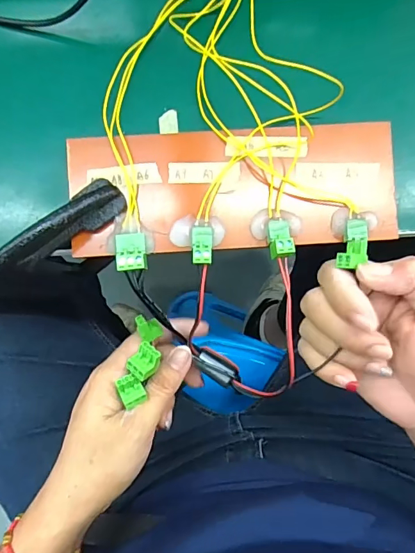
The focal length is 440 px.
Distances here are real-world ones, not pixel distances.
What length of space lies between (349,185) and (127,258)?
141 mm

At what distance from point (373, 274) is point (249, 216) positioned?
7.9cm

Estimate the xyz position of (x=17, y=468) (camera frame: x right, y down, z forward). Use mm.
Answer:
(-175, 177, 403)

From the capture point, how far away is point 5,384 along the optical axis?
1.355 feet

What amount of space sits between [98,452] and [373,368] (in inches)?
7.00

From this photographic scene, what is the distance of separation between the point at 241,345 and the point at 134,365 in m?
0.325

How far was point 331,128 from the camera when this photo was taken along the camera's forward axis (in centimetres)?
26.7

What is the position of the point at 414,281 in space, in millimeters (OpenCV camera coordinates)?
(112, 3, 236)

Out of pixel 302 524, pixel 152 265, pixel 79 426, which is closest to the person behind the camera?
pixel 302 524

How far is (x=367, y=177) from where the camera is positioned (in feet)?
0.875

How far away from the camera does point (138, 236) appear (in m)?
0.258

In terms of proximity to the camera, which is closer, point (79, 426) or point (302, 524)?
point (302, 524)

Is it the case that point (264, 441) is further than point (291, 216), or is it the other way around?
point (264, 441)

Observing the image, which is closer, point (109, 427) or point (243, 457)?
point (109, 427)

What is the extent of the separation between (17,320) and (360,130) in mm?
348

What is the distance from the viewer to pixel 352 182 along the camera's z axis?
0.876 feet

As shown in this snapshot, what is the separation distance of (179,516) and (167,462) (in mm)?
112

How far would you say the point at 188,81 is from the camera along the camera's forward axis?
0.914 feet

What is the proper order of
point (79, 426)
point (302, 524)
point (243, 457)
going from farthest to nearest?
point (243, 457) > point (79, 426) > point (302, 524)

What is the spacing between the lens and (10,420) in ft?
1.332

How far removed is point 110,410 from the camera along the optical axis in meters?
0.285

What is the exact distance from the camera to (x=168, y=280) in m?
1.062

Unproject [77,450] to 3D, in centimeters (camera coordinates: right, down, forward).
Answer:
(-8.2, 11.1, 27.8)
